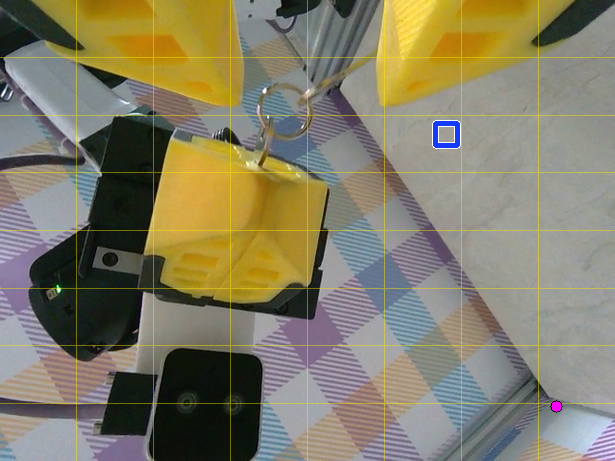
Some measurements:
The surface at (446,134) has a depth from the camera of five hundred sixty-four millimetres.
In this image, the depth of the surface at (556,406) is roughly six hundred seventy-seven millimetres.
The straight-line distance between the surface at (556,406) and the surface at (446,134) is five hundred thirty-five millimetres.
